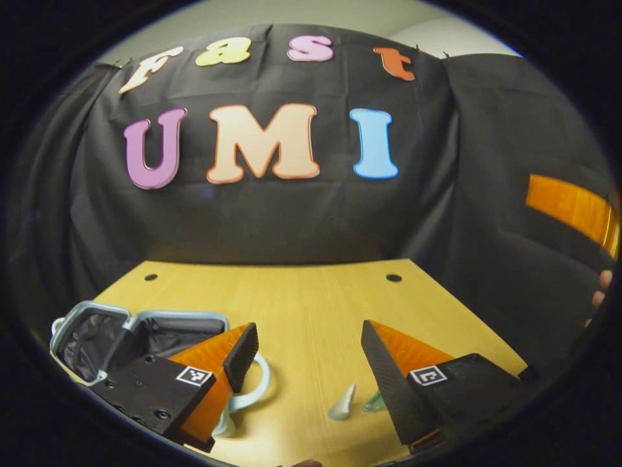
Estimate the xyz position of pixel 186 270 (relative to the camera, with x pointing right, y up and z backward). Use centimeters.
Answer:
(-42.8, -14.3, -60.9)

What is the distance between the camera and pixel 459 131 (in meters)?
0.540

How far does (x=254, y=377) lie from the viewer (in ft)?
0.834

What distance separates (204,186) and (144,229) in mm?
336

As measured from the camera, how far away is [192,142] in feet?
1.688

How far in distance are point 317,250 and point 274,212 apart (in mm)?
206

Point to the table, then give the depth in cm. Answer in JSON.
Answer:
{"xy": [297, 305], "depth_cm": 47.6}

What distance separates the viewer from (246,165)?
0.566 m

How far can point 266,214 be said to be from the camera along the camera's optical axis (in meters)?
0.630

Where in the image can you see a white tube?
[342,403]

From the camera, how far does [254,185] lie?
59.1 centimetres

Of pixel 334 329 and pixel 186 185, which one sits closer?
pixel 334 329

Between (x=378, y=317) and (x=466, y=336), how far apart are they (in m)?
0.226

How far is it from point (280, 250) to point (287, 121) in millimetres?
471

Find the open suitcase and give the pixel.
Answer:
[110,334]

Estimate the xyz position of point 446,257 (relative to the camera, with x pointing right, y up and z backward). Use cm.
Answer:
(50.1, -9.9, -64.7)

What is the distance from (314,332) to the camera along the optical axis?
38.2 cm

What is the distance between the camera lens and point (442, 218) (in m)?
0.631

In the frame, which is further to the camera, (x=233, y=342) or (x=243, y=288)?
(x=243, y=288)
